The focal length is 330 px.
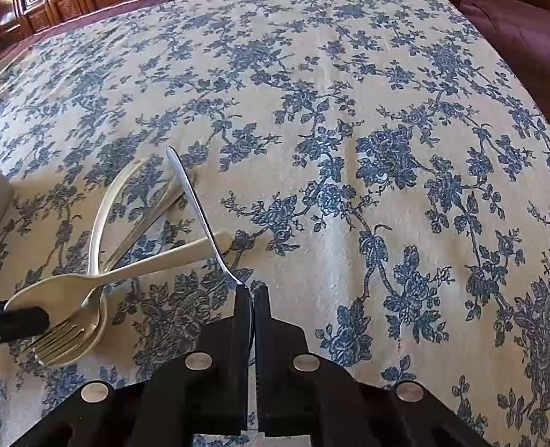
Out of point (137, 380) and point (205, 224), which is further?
point (205, 224)

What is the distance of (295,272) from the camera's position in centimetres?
19.0

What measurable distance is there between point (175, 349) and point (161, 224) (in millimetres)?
89

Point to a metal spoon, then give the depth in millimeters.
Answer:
(199, 208), 220 millimeters

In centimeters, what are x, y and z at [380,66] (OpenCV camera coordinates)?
(11.3, -16.3, 30.6)

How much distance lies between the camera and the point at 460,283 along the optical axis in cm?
17.3

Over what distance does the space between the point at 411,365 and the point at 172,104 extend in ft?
0.980

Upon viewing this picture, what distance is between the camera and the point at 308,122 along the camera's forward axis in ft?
0.862

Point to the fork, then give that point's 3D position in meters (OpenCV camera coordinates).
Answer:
(60, 342), at (-0.124, 0.071, 0.155)

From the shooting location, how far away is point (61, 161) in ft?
0.910

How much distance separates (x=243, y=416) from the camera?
0.229ft

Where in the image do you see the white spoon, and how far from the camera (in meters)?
(53, 286), 0.155 meters

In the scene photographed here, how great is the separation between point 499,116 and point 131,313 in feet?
1.138

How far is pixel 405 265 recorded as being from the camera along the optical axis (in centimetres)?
18.4

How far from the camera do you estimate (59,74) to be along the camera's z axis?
16.22 inches

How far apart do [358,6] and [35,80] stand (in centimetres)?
55.9

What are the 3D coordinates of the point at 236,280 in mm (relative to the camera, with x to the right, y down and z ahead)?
(-22, 34, 191)

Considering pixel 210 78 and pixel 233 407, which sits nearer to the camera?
pixel 233 407

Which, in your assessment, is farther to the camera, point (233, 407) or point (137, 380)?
point (137, 380)

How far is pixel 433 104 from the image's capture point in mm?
264
